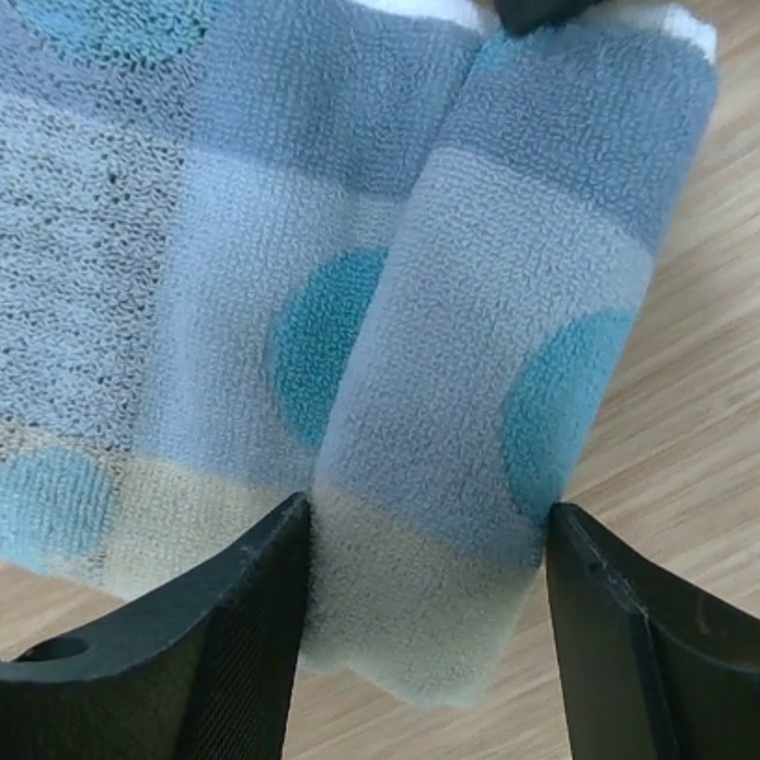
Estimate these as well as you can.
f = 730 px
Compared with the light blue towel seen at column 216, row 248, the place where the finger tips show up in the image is lower.
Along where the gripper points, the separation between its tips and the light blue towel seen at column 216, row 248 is 0.036 m.
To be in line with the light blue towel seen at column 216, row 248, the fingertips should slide 0.042 m to the left.
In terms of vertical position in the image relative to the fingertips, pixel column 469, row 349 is further up.
